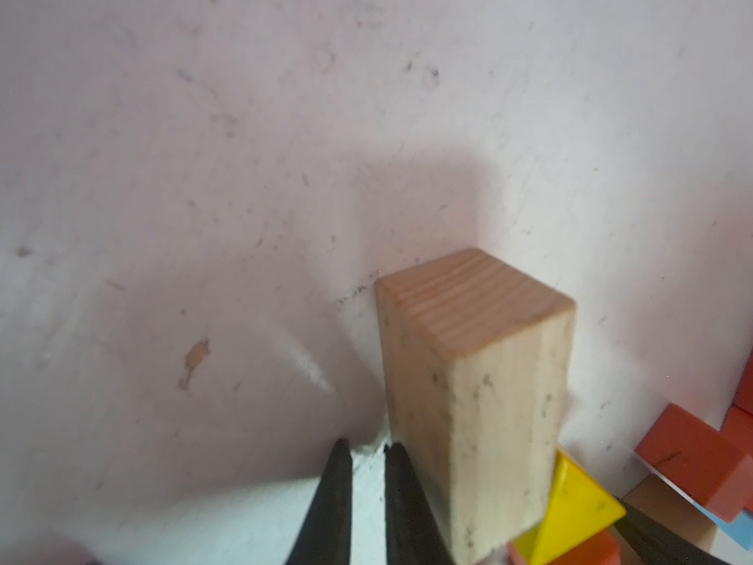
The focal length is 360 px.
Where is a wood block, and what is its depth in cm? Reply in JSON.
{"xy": [476, 326], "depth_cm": 6.4}
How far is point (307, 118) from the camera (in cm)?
6.3
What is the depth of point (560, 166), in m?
0.089
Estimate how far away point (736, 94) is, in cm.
10.9
